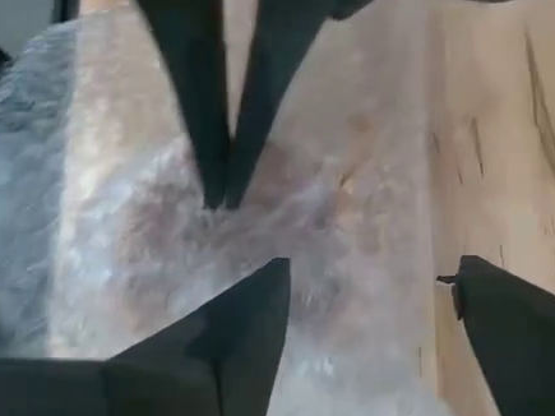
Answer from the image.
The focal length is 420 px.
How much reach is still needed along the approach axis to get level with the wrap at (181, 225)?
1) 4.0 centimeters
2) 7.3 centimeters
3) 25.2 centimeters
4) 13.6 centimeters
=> 4) 13.6 centimeters
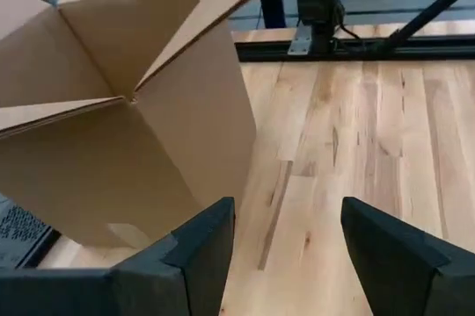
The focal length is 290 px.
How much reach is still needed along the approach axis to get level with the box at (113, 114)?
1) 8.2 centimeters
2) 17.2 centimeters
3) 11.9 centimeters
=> 3) 11.9 centimeters
